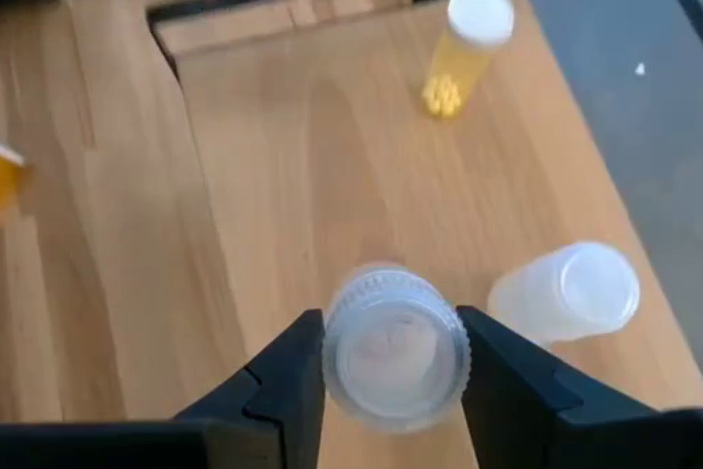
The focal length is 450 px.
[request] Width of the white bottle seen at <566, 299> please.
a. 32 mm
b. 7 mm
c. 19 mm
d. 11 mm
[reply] a
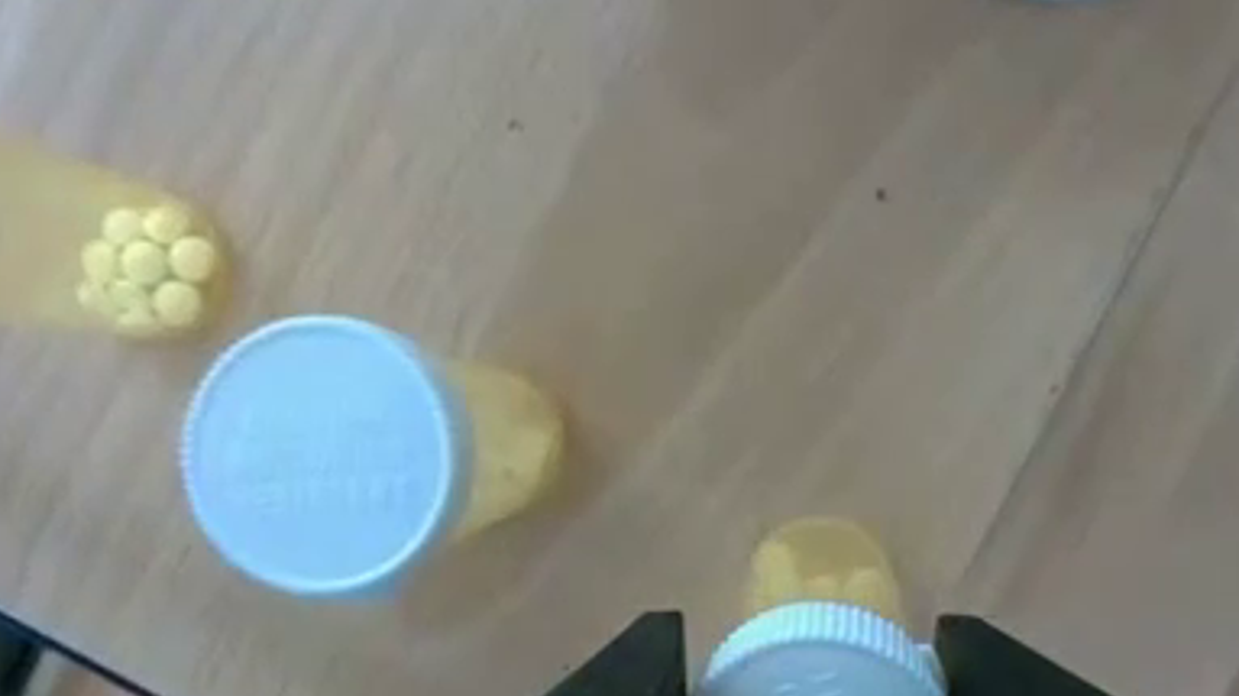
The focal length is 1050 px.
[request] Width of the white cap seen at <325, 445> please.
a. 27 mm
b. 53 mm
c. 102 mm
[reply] a
